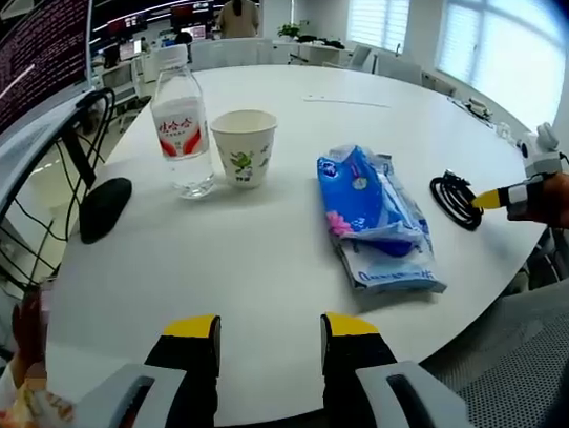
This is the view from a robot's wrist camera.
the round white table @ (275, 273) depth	195mm.
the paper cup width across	62mm.
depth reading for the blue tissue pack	200mm.
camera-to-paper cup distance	219mm.
